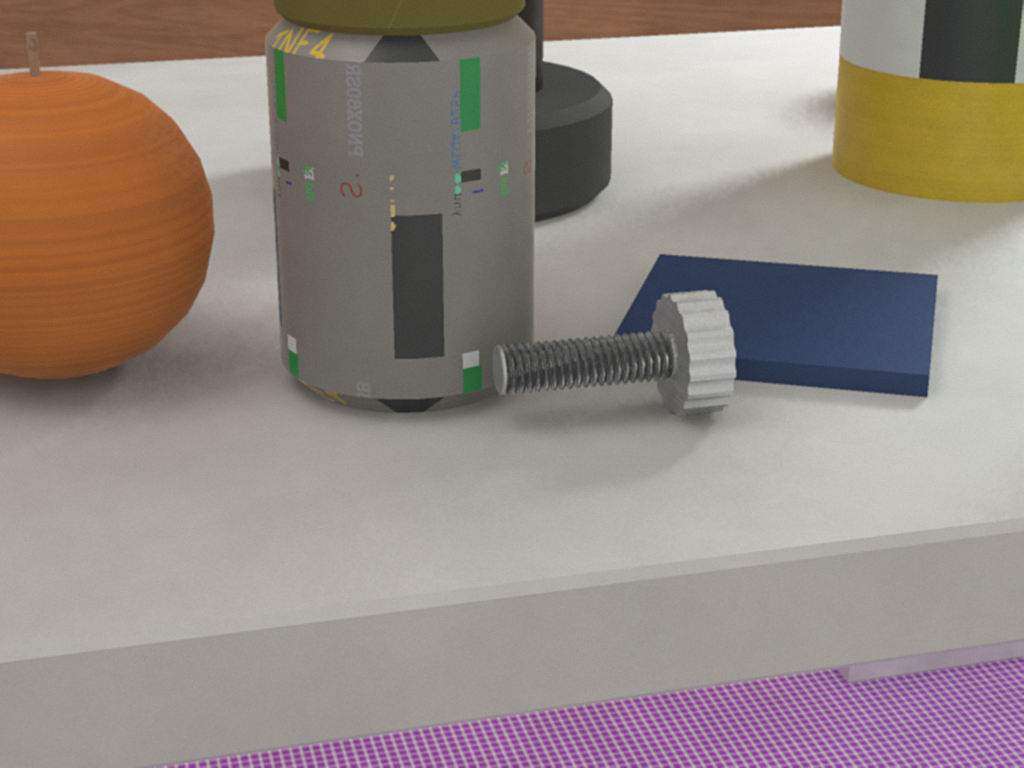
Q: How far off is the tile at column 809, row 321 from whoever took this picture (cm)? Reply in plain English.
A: Roughly 46.4 cm from the viewpoint.
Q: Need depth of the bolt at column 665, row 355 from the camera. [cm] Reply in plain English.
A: The bolt at column 665, row 355 sits about 41.3 cm away.
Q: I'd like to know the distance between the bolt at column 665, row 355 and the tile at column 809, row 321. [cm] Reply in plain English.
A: 6.7 cm or so.
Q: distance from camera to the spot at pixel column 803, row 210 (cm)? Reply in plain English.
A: Looks like 58.1 cm.
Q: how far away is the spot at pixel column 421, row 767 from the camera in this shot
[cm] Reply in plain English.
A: 174.8 cm.
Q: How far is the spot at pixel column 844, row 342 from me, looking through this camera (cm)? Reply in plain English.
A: About 45.0 cm from the camera.
